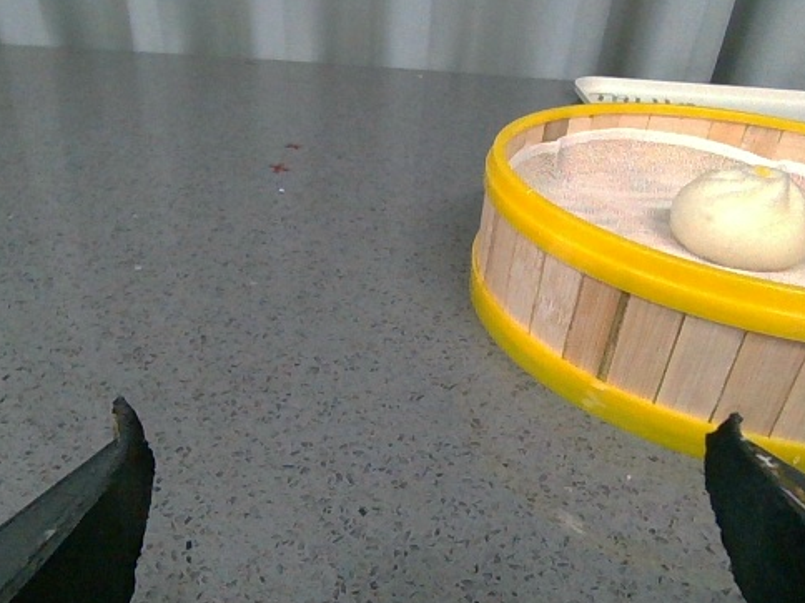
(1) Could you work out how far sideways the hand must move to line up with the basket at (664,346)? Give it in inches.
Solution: 3.6 inches right.
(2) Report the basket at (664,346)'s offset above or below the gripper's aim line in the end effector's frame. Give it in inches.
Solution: 1.9 inches down.
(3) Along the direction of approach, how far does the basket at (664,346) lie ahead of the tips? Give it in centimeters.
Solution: 10.6 centimeters.
